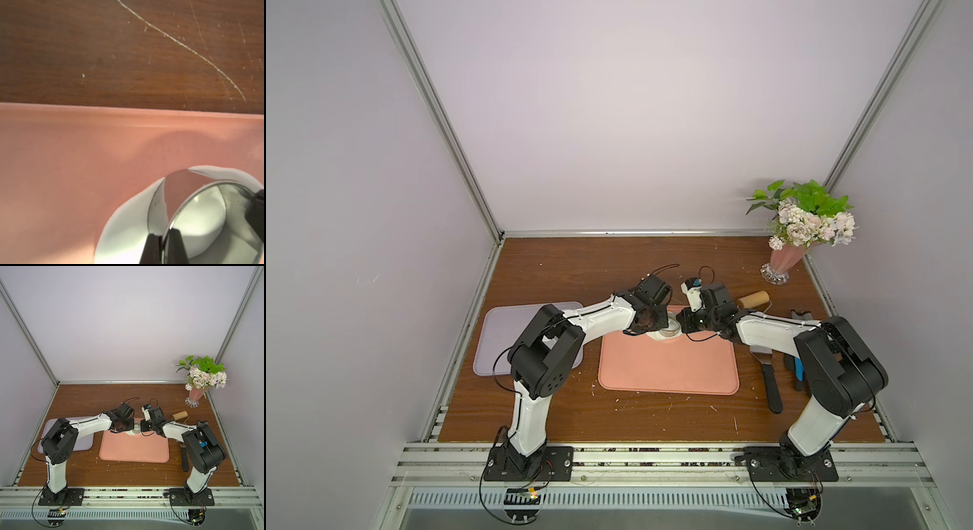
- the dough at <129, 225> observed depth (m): 0.108
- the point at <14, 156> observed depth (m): 0.104
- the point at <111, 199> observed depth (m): 0.112
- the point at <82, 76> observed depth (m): 0.111
